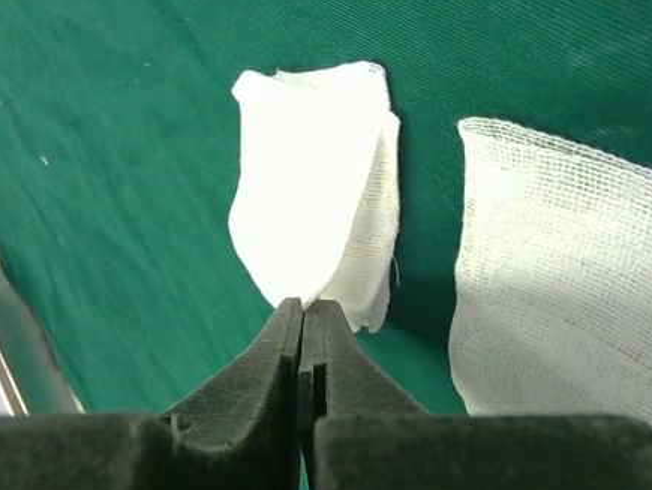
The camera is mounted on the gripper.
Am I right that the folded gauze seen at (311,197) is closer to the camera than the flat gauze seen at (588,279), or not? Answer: No
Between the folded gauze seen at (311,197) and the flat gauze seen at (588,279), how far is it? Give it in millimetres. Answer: 68 mm
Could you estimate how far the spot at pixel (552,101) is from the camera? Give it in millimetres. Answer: 96 mm
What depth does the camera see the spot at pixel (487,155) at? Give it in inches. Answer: 4.3 in
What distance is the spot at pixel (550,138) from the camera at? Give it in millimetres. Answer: 98 mm
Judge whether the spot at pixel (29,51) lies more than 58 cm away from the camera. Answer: No
